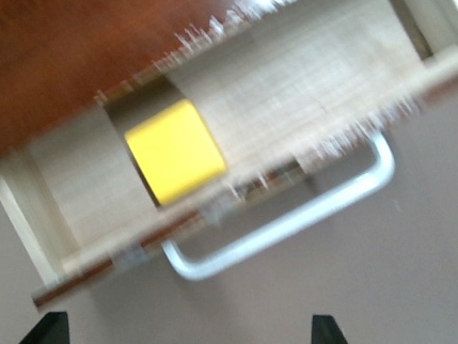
[request] Tell me the sideways offset of the yellow block at (175, 151) relative to the end effector. (Unit: mm) Roughly is fine.
[reply] Measured left/right from the fingertips, the yellow block at (175, 151) sits 17 mm to the left.
[request] Give the along-axis distance from the fingertip plane to the yellow block at (175, 151). (Unit: mm) Roughly is fine.
[reply] The along-axis distance from the fingertips to the yellow block at (175, 151) works out to 107 mm.
